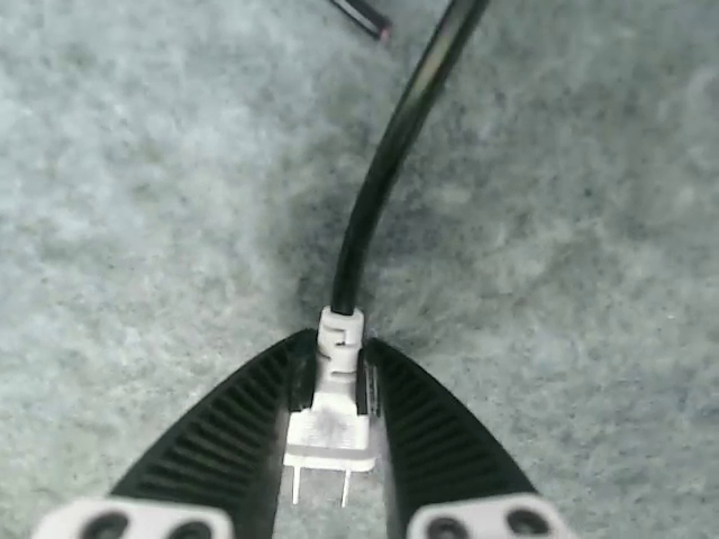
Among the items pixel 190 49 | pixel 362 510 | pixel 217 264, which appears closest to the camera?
pixel 190 49

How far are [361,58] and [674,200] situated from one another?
69 mm

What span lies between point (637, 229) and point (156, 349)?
11.2 cm

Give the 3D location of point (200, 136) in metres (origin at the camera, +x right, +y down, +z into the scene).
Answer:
(-0.033, -0.026, 0.098)

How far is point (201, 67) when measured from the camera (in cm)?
9.2

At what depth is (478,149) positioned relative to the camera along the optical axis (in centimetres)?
9.9

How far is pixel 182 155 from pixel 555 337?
9.1cm

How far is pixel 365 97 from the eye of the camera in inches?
3.71

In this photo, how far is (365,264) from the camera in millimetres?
111

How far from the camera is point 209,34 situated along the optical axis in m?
0.089

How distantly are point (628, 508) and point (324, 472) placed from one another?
3.53 inches

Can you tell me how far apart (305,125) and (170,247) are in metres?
0.040

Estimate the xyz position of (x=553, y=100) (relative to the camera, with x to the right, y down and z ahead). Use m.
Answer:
(0.034, -0.031, 0.094)

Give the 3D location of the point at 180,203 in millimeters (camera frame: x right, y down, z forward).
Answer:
(-39, -14, 104)

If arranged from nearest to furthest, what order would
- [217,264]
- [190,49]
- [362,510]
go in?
[190,49] < [217,264] < [362,510]

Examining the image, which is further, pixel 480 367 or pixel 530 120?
pixel 480 367

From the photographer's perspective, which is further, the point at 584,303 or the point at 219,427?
the point at 584,303

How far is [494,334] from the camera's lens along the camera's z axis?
0.392 feet

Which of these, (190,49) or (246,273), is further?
(246,273)

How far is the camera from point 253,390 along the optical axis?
0.335 feet

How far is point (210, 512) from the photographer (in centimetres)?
7.5

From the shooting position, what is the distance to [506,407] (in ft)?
0.428
